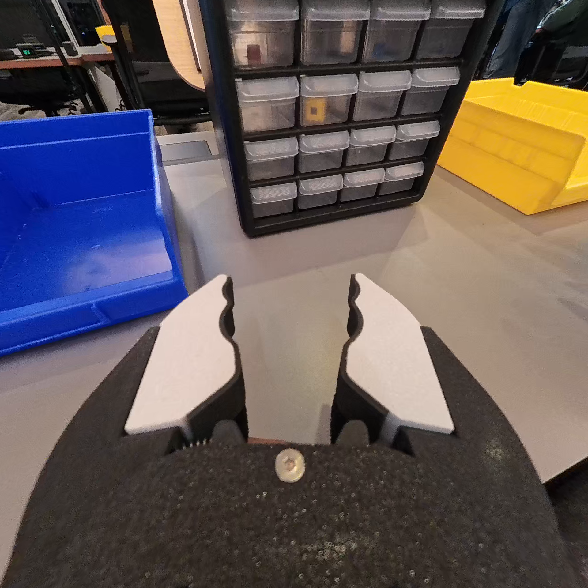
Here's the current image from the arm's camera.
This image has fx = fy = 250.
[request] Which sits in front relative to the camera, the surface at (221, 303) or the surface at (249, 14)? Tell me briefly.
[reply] Should be the surface at (221, 303).
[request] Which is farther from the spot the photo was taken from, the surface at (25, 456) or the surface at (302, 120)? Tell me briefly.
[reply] The surface at (302, 120) is further.
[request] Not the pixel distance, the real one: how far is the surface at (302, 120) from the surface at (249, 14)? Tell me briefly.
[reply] Around 85 mm, point to point.
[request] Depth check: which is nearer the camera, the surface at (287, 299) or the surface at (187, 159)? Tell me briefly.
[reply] The surface at (287, 299) sits closer.
